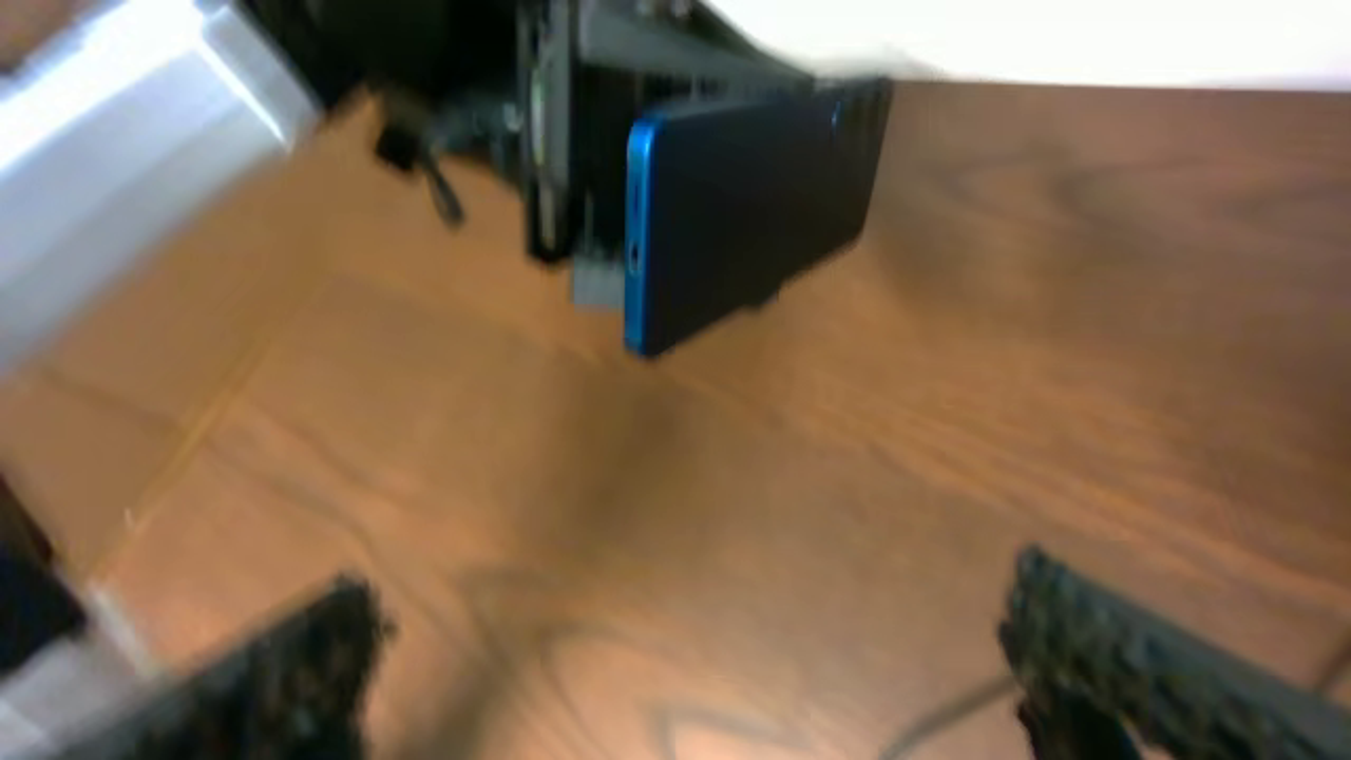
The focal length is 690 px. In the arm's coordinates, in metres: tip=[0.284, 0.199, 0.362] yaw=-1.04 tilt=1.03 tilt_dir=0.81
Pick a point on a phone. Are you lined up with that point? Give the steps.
Phone: at (752, 169)
Where the gripper would land, going straight down: (939, 753)
Gap right in the image ≈ -0.001 m
Gap up in the image ≈ 0.158 m
Image right, in the arm's axes = (cos(yaw), sin(yaw)) = (cos(-1.04), sin(-1.04)) = (0.506, -0.862)
Image up, in the arm's axes = (-sin(yaw), cos(yaw)) = (0.862, 0.506)
Move = gap right × image right + gap up × image up = -0.001 × (0.506, -0.862) + 0.158 × (0.862, 0.506) = (0.136, 0.081) m
Goal = tip + move = (0.284, 0.199) + (0.136, 0.081) = (0.420, 0.280) m
Distance to move = √(0.136² + 0.081²) = 0.158 m
Lined up (within 0.02 m)? 0.158 ≥ 0.02, so no
